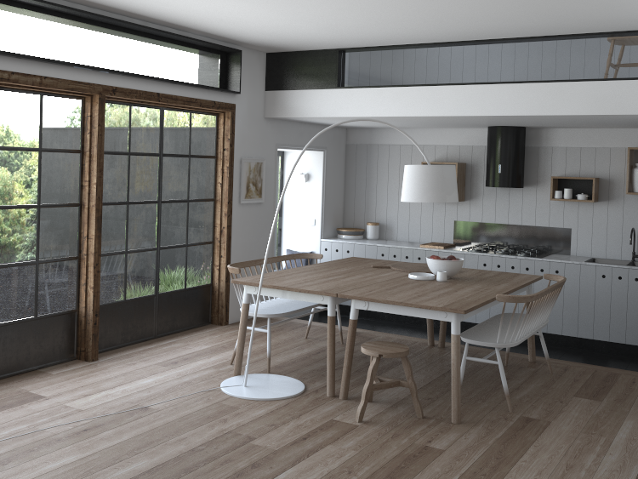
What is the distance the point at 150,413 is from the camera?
16.3 ft

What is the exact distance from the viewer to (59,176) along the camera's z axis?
5876 millimetres

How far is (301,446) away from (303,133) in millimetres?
4876

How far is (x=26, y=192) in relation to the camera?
5.62 metres

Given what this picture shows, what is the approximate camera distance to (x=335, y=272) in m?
6.41

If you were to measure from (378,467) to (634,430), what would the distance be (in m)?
1.88

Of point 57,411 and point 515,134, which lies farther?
point 515,134

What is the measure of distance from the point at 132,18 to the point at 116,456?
12.0ft

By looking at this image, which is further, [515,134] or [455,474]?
[515,134]

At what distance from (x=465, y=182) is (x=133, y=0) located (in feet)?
15.6

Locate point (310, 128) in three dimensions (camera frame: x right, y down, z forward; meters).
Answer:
(-0.11, -1.31, 8.86)

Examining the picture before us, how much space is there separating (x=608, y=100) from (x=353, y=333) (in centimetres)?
298

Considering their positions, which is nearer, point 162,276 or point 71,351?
point 71,351

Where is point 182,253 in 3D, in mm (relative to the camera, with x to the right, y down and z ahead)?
(-1317, 129, 7255)

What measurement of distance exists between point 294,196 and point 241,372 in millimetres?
3788

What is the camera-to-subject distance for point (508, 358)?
21.3ft

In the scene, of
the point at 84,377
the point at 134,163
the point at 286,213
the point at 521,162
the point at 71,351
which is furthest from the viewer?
the point at 286,213

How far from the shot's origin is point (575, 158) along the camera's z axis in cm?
827

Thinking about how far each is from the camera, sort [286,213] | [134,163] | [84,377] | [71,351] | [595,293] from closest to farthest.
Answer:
[84,377] < [71,351] < [134,163] < [595,293] < [286,213]

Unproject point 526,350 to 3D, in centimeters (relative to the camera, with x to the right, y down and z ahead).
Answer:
(209, 111, 769)

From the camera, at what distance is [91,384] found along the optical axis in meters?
5.56

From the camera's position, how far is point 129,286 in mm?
6672

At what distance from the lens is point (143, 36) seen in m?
6.49
